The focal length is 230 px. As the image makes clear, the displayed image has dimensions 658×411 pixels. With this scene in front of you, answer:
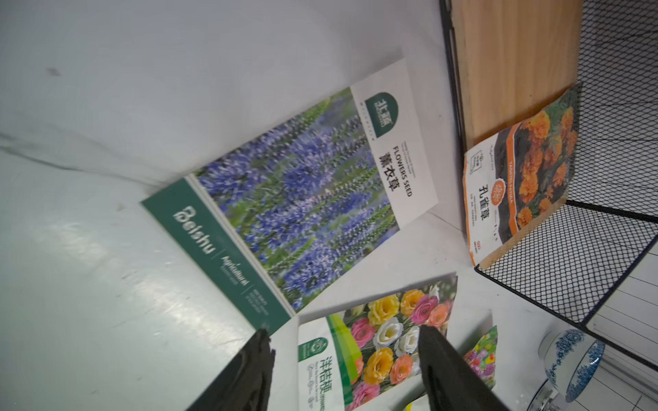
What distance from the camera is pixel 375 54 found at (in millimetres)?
147

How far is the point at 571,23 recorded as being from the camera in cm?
21.8

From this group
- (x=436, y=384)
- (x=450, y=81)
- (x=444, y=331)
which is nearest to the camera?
(x=436, y=384)

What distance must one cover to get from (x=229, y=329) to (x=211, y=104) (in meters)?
0.13

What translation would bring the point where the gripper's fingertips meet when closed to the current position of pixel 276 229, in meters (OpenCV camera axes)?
(-0.039, -0.036, 0.054)

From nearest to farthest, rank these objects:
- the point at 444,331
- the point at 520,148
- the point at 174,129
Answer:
the point at 174,129, the point at 520,148, the point at 444,331

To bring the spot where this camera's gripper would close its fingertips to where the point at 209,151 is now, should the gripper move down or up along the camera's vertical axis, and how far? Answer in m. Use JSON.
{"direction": "up", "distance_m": 0.077}

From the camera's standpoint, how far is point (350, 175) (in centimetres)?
16.2

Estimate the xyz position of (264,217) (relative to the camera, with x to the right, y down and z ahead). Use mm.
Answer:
(-44, 7, 143)

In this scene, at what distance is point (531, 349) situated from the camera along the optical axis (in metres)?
0.42

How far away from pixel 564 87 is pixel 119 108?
37.1 cm

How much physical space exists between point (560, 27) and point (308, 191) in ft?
0.91

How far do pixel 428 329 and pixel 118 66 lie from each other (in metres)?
0.16

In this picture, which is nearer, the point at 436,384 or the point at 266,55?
the point at 436,384

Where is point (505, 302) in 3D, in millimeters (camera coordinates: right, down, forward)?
(239, 129, 325)

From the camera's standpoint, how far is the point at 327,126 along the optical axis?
5.72 inches

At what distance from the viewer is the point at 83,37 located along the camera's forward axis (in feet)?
0.30

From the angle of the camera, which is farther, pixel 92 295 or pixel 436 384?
pixel 92 295

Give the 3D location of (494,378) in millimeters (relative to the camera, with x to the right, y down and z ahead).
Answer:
(251, 258, 365)

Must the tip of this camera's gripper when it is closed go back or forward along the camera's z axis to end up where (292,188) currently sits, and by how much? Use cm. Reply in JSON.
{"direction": "forward", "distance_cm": 5.1}

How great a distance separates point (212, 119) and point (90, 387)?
0.15 metres

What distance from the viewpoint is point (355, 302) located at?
0.646 feet

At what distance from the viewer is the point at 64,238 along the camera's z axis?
0.10m

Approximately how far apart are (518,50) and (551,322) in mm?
478

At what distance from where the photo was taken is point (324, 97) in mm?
140

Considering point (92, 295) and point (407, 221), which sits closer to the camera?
point (92, 295)

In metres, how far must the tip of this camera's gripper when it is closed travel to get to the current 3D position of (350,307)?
0.11
